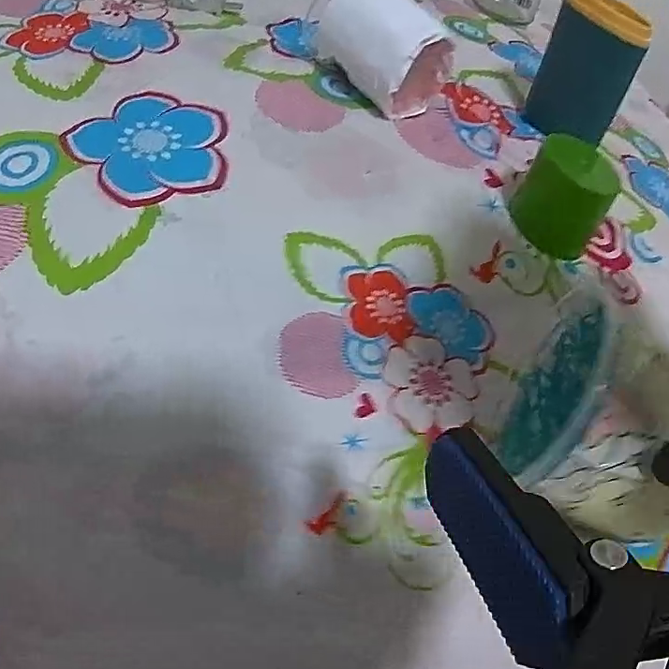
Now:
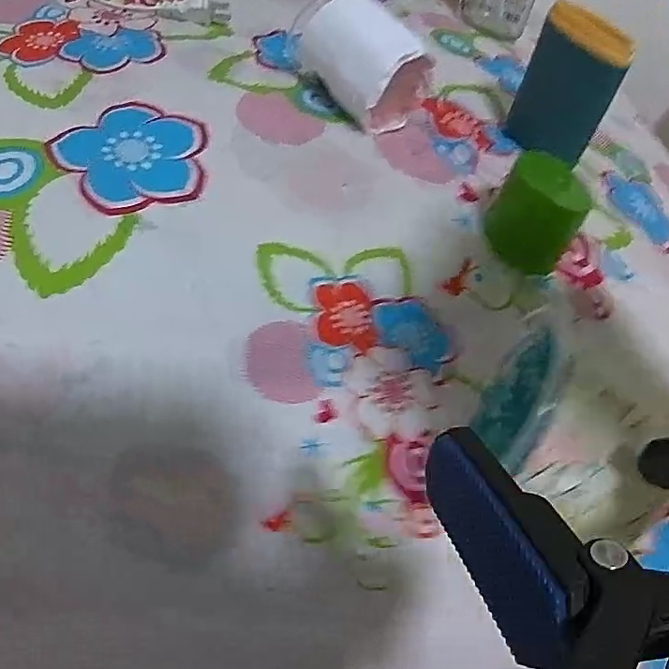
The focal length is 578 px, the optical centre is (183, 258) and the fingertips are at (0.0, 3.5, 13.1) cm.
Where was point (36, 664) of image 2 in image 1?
out of view
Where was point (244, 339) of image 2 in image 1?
[277, 332]
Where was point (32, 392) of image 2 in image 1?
[51, 390]
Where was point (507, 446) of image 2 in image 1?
[552, 433]
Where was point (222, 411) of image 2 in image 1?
[253, 408]
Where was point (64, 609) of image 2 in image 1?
[96, 623]
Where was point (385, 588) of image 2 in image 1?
[431, 588]
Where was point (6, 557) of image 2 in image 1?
[32, 569]
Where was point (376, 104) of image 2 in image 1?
[398, 89]
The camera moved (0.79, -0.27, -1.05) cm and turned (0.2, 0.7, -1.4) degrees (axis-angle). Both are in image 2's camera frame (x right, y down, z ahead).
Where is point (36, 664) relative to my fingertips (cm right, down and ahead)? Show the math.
In image 1: out of view, so can't triangulate
Estimated depth ~ 13.5 cm
Right of the camera ~ -4.3 cm
Down from the camera ~ 12.0 cm
Offset = (right, down, depth) - fingertips = (-4.3, 12.0, 13.5) - (0.0, 3.5, 13.1) = (-4.3, 8.5, 0.4) cm
Would the fingertips close on that exact spot? no
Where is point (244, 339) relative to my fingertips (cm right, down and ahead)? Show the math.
In image 1: (277, 332)
Lens distortion: small
With the camera's turn undone = (277, 332) rotated by (-0.2, -0.7, 1.4) degrees = (268, 336)
Shift in x = 268 - 244 = 24 px
Pixels from centre = 268 - 183 = 85 px
Depth = (focal length * move right - pixels from centre * move ahead) / shift = (578 * 0.79 - 85 * (-1.05)) / 24 = (456.62 - (-89.25)) / 24 = 545.87 / 24 = 22.7 cm
Right of the camera = (x - centre x) * depth / focal length = (244 - 183) * 22.7 / 578 = 2.4 cm
Down from the camera = (y - centre y) * depth / focal length = (339 - 258) * 22.7 / 578 = 3.2 cm
Offset = (right, down, depth) - fingertips = (2.4, 3.2, 22.7) - (0.0, 3.5, 13.1) = (2.4, -0.3, 9.6) cm
Would the fingertips close on that exact spot? no
